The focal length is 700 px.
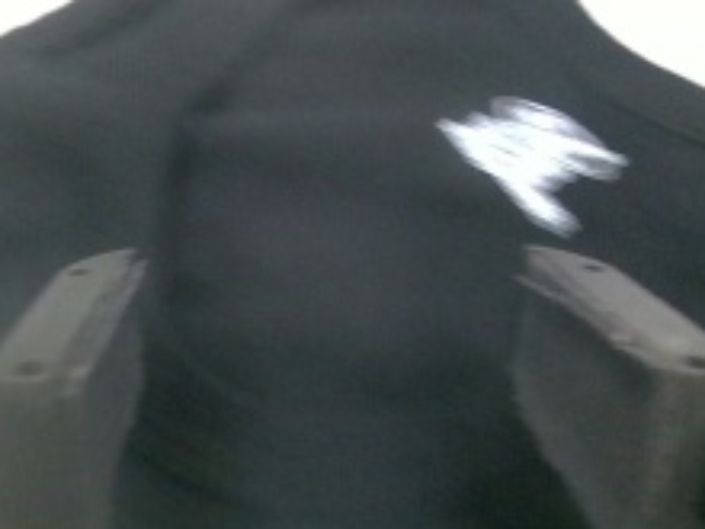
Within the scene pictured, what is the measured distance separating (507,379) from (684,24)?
100 mm

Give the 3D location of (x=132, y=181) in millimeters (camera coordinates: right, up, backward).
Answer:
(-49, 18, -149)

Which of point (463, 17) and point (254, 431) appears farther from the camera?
point (463, 17)

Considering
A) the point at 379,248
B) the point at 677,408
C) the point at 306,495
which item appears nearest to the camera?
the point at 677,408

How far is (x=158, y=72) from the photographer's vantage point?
0.164 metres

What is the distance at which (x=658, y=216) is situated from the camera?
0.475ft

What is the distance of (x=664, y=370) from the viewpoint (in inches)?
2.87

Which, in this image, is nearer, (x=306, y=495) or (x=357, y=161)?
(x=306, y=495)

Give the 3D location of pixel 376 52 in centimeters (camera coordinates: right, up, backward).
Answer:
(0.5, 5.0, -16.7)

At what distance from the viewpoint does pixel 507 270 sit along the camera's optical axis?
138 millimetres

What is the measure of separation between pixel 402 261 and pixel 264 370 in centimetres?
3.5

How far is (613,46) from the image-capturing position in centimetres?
16.8

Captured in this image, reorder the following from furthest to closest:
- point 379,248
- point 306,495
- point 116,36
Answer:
point 116,36 → point 379,248 → point 306,495

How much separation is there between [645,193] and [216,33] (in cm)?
10.4

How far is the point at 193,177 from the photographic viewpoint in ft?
0.489

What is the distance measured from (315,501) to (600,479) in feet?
0.174

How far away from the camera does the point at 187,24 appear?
171 mm

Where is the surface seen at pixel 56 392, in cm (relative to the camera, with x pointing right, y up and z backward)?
(-2.8, -1.2, -6.3)

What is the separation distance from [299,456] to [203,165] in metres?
0.066

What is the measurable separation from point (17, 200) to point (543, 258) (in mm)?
111

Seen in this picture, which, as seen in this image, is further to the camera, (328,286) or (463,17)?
(463,17)

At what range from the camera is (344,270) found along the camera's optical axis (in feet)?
0.457

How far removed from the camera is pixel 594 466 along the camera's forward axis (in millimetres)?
84
